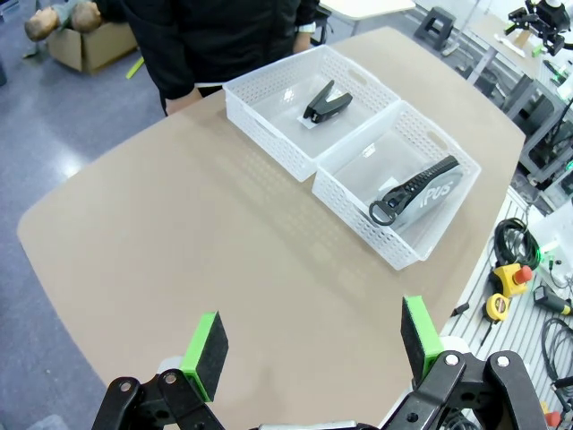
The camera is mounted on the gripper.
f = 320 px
I'd like the distance from the camera to pixel x=375, y=315. Use a full sentence.
Answer:
The photo places pixel x=375, y=315 at a depth of 45.6 cm.
Need depth of pixel x=106, y=308 from the camera. Use a full sentence.
Answer:
The estimated depth of pixel x=106, y=308 from the camera is 37.8 cm.
Report the depth value at pixel x=219, y=298. Use a full sentence.
Answer:
Pixel x=219, y=298 is at a depth of 42.2 cm.
Of the two, pixel x=151, y=116 and pixel x=63, y=256, which one is farther back? Use a full sentence.
Answer:
Of pixel x=151, y=116 and pixel x=63, y=256, the camera is farther from pixel x=151, y=116.
what is distance of pixel x=527, y=146 to the camera
Use a full sentence.
Answer:
Seen from the camera, pixel x=527, y=146 lies at a depth of 203.3 cm.
